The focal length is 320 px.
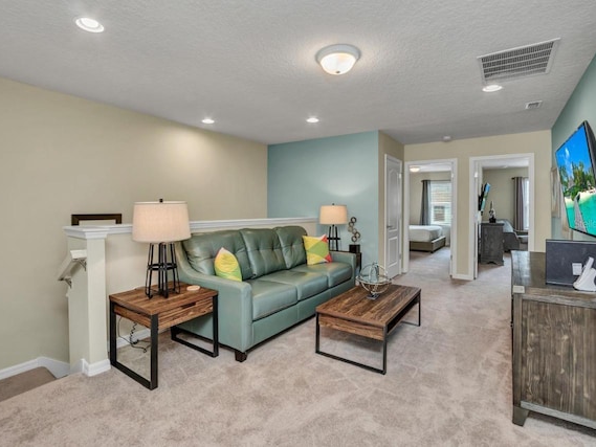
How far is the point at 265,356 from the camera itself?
2.65 m

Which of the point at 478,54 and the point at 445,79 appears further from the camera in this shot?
the point at 445,79

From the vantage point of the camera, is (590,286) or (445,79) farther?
(445,79)

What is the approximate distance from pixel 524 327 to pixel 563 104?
301cm

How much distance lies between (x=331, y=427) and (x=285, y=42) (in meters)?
2.44

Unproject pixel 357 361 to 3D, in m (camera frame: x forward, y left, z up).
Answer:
(2.58, -0.48, -1.12)

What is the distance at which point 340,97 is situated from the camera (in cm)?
326

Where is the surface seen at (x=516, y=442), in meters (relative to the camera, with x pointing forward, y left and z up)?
(1.72, -1.16, -1.17)

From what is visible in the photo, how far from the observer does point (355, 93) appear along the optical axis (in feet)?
10.3

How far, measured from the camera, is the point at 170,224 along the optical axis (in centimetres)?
238

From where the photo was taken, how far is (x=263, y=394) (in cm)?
212

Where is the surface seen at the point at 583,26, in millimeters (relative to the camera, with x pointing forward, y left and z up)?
(2025, -1781, 1228)

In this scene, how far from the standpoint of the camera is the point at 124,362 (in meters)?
2.54

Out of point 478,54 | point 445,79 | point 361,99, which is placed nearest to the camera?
point 478,54

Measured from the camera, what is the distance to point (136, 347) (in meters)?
2.81

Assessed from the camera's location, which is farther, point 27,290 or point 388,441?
point 27,290

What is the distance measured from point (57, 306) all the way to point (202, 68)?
2.65 metres

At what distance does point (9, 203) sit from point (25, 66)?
1.17 m

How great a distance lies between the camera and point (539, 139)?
4858 mm

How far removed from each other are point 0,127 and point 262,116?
8.26 feet

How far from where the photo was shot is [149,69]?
8.31 ft

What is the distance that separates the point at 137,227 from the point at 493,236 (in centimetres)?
709

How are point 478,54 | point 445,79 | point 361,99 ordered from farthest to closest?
point 361,99, point 445,79, point 478,54
